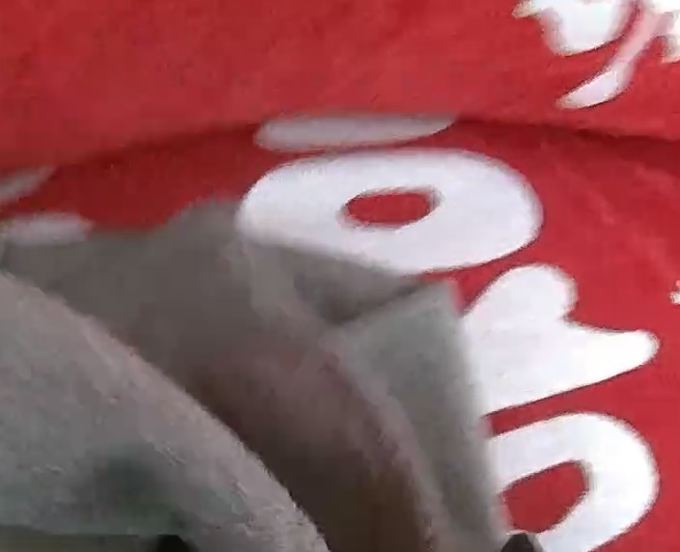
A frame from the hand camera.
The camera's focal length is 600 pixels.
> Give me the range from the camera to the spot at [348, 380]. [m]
0.150
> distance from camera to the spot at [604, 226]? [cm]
30.3
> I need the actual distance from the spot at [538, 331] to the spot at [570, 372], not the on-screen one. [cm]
2.3
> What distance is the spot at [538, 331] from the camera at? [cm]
25.7
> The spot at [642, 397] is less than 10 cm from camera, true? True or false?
false
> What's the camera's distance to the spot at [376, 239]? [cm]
25.7
